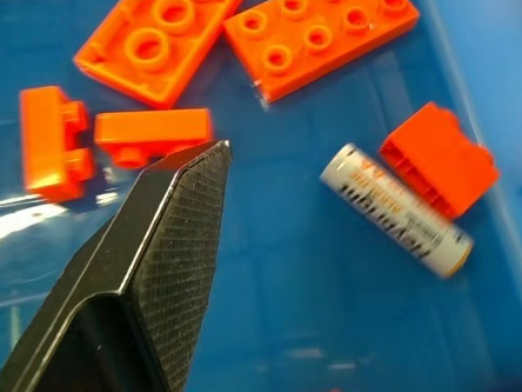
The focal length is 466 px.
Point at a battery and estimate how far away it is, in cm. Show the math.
Location: (397, 210)
Edges: (332, 158), (462, 263)
Apparent size = sqrt((462 - 332)**2 + (263 - 158)**2) = 167 px
Real size ~ 4.9 cm
Depth = focal length * real size / apparent size = 466 * 4.9 / 167 = 13.7 cm
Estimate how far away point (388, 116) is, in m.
0.159
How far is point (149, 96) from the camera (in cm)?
14.2
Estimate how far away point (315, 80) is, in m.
0.161
